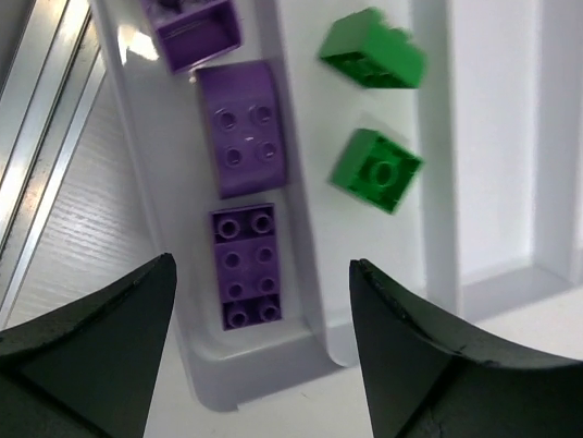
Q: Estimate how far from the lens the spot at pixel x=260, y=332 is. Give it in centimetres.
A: 24 cm
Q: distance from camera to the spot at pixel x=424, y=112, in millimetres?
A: 230 mm
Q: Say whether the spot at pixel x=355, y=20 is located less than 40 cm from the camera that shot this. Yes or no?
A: yes
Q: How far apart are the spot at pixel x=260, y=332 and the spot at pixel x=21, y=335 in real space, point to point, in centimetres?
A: 18 cm
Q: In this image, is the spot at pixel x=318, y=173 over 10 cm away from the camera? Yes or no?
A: yes
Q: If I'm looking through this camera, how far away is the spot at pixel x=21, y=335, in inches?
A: 3 in
